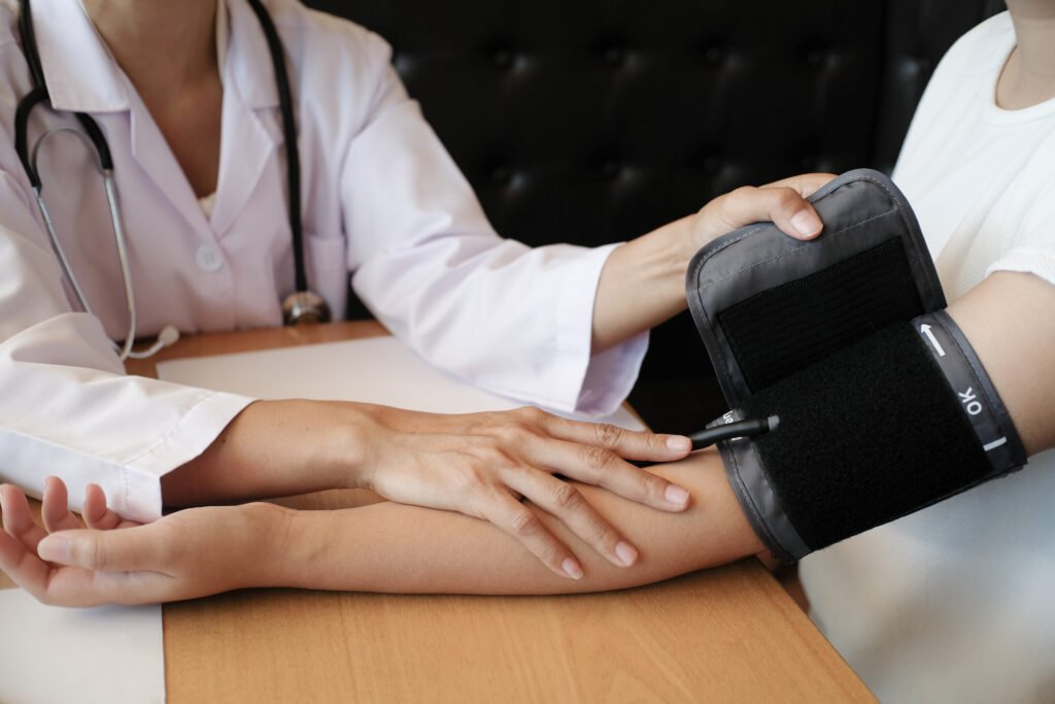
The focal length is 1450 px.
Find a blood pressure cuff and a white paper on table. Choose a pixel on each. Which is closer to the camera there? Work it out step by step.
Blood pressure cuff: pixel (845, 372), depth: about 67.8 cm
White paper on table: pixel (347, 378), depth: about 90.4 cm
Comparison: 67.8 < 90.4
Closer: blood pressure cuff
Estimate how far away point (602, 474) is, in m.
0.706
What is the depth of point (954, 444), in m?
0.658
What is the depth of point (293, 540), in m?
0.680
